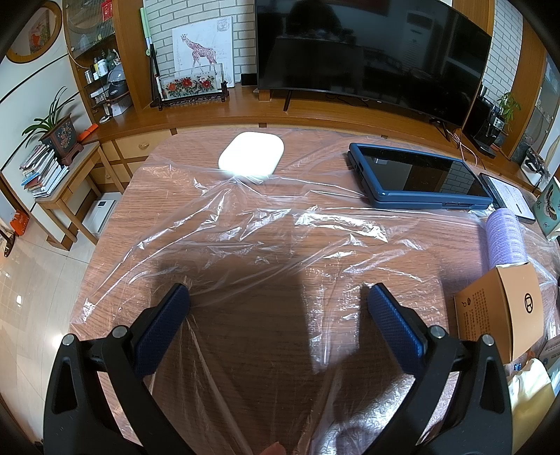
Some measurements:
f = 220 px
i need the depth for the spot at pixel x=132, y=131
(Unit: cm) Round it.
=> The spot at pixel x=132, y=131 appears at a camera distance of 91 cm.
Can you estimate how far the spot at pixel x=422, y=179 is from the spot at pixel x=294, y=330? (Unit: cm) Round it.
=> As the crow flies, the spot at pixel x=294, y=330 to the spot at pixel x=422, y=179 is 15 cm.
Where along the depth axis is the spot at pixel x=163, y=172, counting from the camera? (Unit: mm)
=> Seen from the camera, the spot at pixel x=163, y=172 lies at a depth of 169 mm.
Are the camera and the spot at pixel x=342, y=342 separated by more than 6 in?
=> no
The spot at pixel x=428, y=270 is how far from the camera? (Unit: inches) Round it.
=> The spot at pixel x=428, y=270 lies at roughly 5 in from the camera.
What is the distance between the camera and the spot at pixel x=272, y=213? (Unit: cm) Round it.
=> The spot at pixel x=272, y=213 is at a depth of 14 cm.
